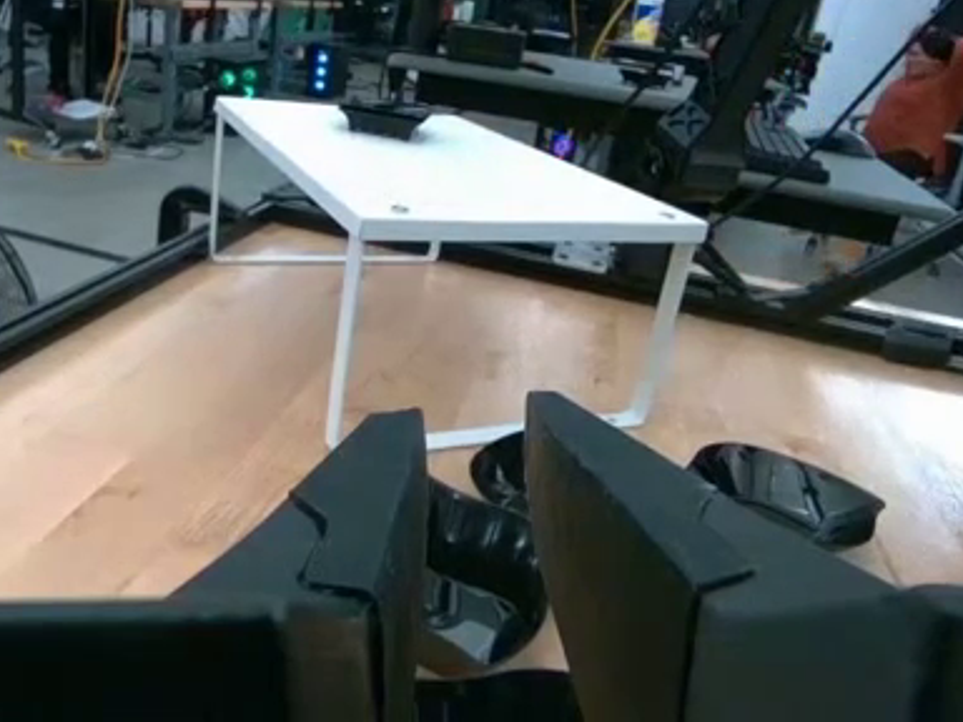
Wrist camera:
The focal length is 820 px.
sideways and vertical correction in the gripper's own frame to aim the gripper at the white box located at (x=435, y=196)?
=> It's 12 mm to the right and 51 mm down in the gripper's frame.
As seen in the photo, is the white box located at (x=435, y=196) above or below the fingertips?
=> The white box located at (x=435, y=196) appears above the fingertips in the photo.
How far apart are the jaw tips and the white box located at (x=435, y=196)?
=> That's about 331 mm.
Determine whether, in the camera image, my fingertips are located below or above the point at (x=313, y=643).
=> In the camera image, the fingertips are above the point at (x=313, y=643).
